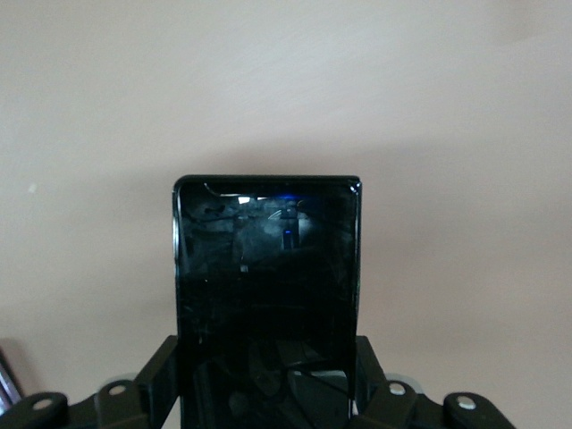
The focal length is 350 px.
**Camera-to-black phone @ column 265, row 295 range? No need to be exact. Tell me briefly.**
Maybe 135 millimetres.

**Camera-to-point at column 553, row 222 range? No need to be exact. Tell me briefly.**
Maybe 239 millimetres.

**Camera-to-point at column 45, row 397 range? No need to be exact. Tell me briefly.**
Maybe 105 millimetres.

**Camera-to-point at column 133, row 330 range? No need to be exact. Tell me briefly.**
Maybe 253 millimetres.

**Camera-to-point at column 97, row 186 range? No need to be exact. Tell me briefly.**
Maybe 223 millimetres.

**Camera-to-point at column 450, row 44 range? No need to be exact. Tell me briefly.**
Maybe 205 millimetres.

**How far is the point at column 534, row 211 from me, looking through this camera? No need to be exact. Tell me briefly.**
236 millimetres or so.

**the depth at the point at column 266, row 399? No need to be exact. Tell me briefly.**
Somewhere near 140 millimetres.

